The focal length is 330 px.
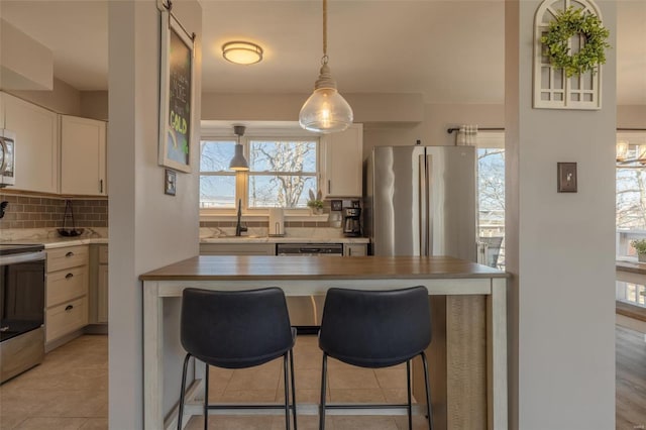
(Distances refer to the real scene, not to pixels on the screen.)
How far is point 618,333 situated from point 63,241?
17.3 ft

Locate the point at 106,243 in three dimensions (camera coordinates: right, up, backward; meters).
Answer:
(-2.16, -0.29, -3.32)

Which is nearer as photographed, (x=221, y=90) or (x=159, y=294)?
(x=159, y=294)

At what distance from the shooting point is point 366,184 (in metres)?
3.91

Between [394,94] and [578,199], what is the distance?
2.72m

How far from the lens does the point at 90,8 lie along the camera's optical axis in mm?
2283

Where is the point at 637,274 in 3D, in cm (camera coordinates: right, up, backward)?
(241, -45, -255)

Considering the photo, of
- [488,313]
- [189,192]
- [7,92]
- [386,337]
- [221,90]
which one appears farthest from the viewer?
[221,90]

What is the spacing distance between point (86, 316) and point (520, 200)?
3813mm

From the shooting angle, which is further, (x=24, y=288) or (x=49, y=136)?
(x=49, y=136)

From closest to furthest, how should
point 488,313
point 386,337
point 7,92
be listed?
point 386,337 < point 488,313 < point 7,92

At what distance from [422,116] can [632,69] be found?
1983mm

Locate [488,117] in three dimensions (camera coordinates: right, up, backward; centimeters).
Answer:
(209, 124, -422)

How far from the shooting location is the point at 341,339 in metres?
1.36

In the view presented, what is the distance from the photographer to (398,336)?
4.40 feet

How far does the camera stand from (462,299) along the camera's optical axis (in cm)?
161

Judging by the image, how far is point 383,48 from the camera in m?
2.86

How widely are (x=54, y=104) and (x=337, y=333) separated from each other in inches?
150

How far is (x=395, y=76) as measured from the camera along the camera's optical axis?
339cm

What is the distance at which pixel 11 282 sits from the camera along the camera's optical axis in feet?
7.86

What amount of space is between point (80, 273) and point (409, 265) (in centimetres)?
314

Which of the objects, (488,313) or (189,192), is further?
(189,192)

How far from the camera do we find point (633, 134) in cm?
423
